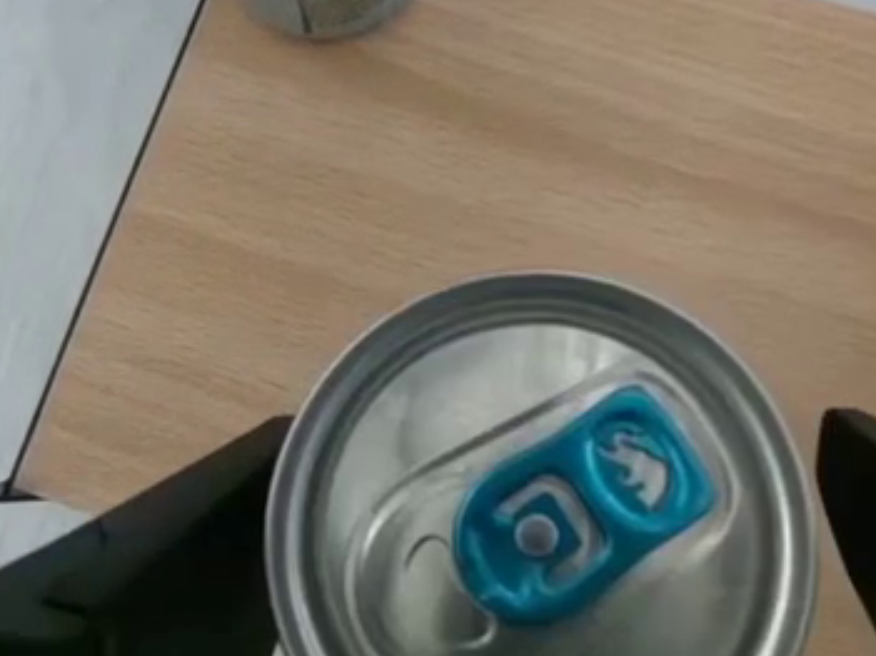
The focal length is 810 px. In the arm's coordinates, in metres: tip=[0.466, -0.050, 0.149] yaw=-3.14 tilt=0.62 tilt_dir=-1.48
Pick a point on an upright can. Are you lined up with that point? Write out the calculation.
Upright can: at (540, 532)
Where the gripper would land if lowered vertically: (562, 459)
Offset right in the picture ~ -0.003 m
Offset up in the picture ~ -0.010 m
Picture right, in the arm's axes = (cos(yaw), sin(yaw)) = (cos(-3.14), sin(-3.14)) = (-1.000, -0.002)
Picture up, in the arm's axes = (-sin(yaw), cos(yaw)) = (0.002, -1.000)
Move = offset right * picture right + offset up * picture up = -0.003 * (-1.000, -0.002) + (-0.010) * (0.002, -1.000) = (0.003, 0.010) m
New position = tip + move = (0.466, -0.050) + (0.003, 0.010) = (0.469, -0.040) m
Distance to move = sqrt(0.003**2 + 0.010**2) = 0.010 m
Lined up (within 0.02 m)? 0.010 < 0.02, so yes
